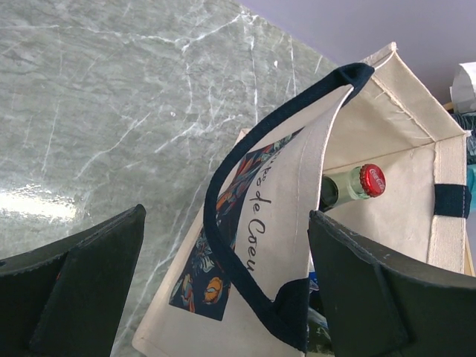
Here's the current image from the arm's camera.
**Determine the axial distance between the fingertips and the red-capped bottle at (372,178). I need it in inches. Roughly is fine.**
approximately 3 in

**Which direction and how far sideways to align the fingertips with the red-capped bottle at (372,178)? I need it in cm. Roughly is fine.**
11 cm to the right

